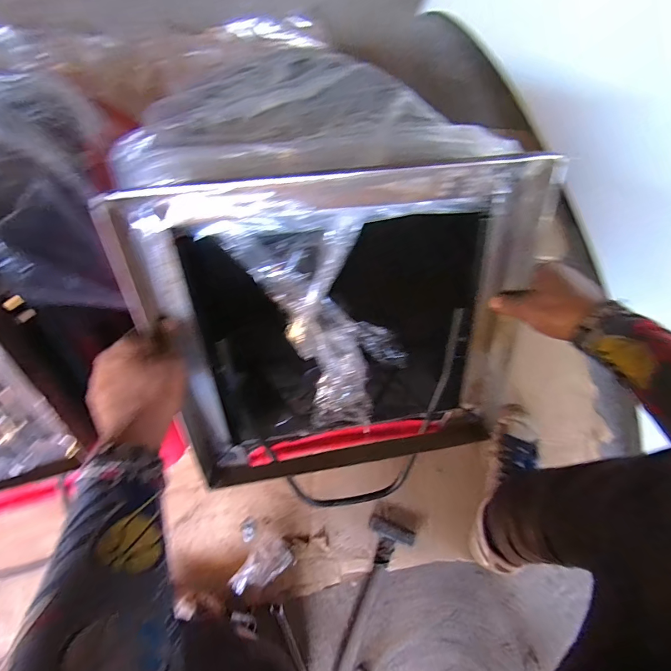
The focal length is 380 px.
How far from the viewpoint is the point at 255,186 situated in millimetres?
344

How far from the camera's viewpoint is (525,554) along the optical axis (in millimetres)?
530

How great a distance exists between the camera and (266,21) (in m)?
1.03

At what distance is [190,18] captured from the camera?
1.41 meters

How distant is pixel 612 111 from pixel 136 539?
820mm

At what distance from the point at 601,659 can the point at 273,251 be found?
512mm

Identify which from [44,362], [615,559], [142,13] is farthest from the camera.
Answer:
[142,13]

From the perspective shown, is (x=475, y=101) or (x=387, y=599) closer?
(x=387, y=599)

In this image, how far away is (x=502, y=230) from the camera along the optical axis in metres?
0.40

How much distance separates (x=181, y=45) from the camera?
1.03 metres

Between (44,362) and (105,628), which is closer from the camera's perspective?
(105,628)

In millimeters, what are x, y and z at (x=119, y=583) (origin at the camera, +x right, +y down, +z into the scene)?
(-128, 148, 225)

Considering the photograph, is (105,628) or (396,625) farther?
(396,625)

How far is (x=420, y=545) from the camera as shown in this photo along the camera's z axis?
66.7cm

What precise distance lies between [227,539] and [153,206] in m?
0.57

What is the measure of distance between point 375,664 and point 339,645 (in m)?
0.07

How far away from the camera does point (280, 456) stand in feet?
1.84

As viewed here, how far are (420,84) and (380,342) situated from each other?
1.02 meters

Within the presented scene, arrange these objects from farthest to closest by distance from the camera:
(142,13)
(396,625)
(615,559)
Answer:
(142,13)
(396,625)
(615,559)

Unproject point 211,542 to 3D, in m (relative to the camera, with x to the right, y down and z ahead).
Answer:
(-0.213, 0.356, 0.649)

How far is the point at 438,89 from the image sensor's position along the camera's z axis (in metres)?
1.13

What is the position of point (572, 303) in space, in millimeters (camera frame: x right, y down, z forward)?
(223, -30, 356)

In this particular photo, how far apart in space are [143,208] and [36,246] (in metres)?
0.19
